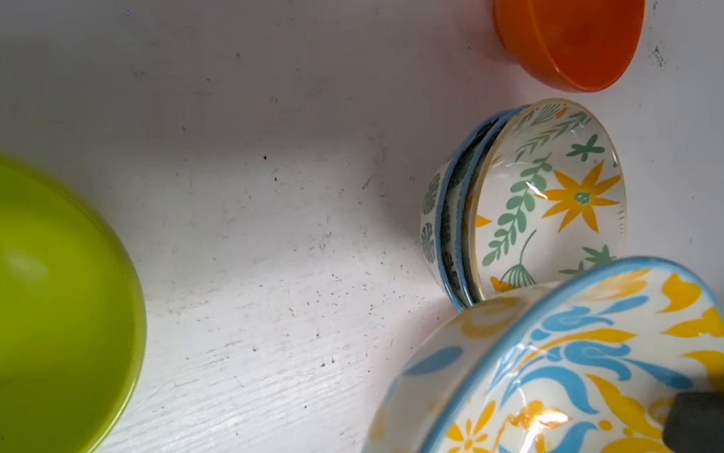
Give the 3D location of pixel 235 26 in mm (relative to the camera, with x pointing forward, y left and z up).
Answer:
(241, 60, 88)

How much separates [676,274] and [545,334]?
4.3 centimetres

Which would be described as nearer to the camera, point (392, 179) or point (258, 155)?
point (258, 155)

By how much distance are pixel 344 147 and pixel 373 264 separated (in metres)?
0.07

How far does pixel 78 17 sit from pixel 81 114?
1.44 inches

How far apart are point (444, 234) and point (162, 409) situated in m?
0.16

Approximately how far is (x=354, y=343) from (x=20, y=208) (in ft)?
0.56

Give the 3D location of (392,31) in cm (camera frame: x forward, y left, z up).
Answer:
(28.4, -1.8, 10.3)

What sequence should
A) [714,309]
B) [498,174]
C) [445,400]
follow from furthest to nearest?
[498,174]
[714,309]
[445,400]

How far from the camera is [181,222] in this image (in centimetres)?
22.9

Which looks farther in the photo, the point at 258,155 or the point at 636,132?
the point at 636,132

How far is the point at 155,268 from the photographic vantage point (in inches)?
8.79

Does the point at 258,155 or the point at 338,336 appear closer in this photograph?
the point at 258,155

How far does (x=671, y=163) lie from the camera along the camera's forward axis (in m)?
0.44

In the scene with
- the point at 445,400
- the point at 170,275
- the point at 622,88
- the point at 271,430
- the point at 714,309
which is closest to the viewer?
the point at 445,400

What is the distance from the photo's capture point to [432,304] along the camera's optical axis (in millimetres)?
305

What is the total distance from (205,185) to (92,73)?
61 mm

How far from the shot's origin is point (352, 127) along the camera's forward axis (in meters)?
0.27

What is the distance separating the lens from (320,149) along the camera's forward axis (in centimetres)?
26.3

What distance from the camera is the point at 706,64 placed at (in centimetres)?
46.3

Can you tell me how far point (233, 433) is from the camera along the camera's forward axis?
24.2cm

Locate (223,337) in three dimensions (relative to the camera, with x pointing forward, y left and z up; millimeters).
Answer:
(239, 70, -54)

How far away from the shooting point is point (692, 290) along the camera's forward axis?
11.4 centimetres
